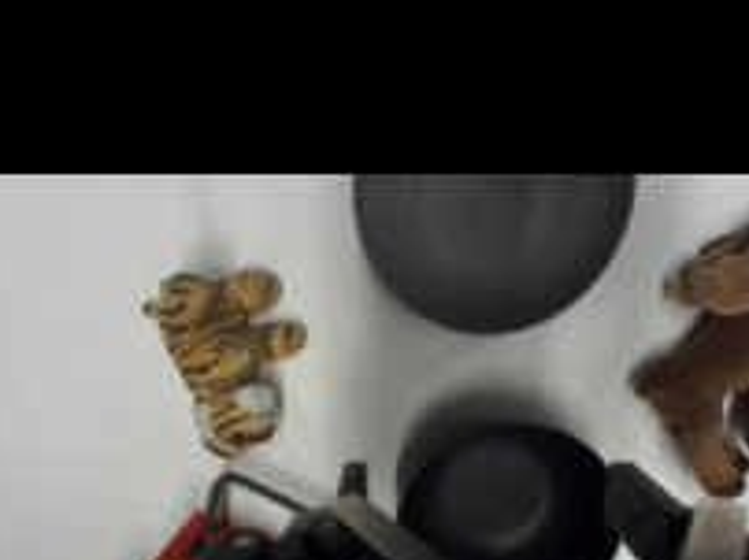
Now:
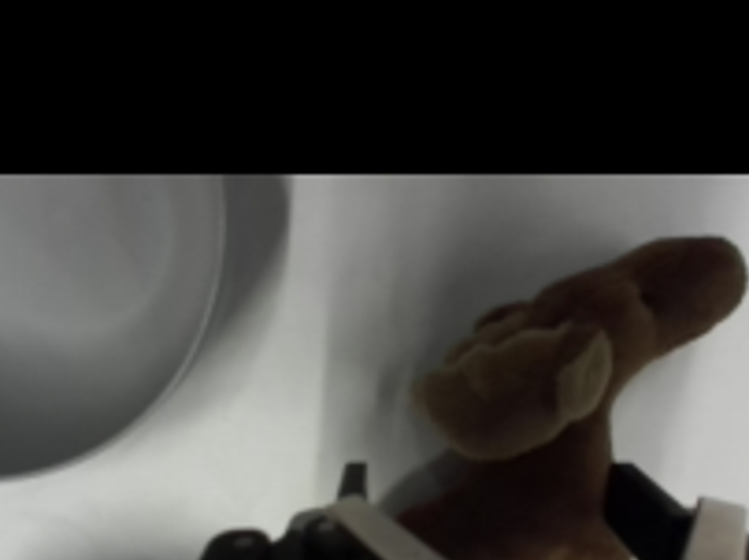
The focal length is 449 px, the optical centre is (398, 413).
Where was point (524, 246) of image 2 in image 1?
[724, 205]
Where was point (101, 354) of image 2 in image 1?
[492, 280]
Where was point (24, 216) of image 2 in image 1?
[456, 208]
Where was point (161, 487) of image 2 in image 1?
[506, 359]
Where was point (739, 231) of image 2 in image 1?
out of view
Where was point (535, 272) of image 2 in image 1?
[729, 219]
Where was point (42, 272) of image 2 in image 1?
[462, 237]
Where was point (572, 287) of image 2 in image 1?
out of view
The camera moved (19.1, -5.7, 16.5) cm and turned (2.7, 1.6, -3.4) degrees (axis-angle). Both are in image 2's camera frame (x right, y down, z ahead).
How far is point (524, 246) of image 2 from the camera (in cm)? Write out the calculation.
Same point in image 1: (724, 205)
Lens distortion: small
Corrected for the turn = (724, 205) rotated by (-2.7, -1.6, 3.4) degrees = (710, 252)
Disparity in x = 710 - 524 = 186 px
Pixels from centre = 710 - 398 = 312 px
Depth = (focal length * move right - pixels from centre * move ahead) / disparity = (449 * 19.1 - 312 * 16.5) / 186 = (8575.9 - 5148) / 186 = 3427.9 / 186 = 18.4 cm
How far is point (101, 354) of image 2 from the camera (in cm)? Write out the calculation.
Same point in image 1: (492, 280)
Lens distortion: small
Corrected for the turn = (492, 280) rotated by (-2.7, -1.6, 3.4) degrees = (485, 309)
Disparity in x = 485 - 101 = 384 px
Pixels from centre = 485 - 398 = 87 px
Depth = (focal length * move right - pixels from centre * move ahead) / disparity = (449 * 19.1 - 87 * 16.5) / 384 = (8575.9 - 1435.5) / 384 = 7140.4 / 384 = 18.6 cm
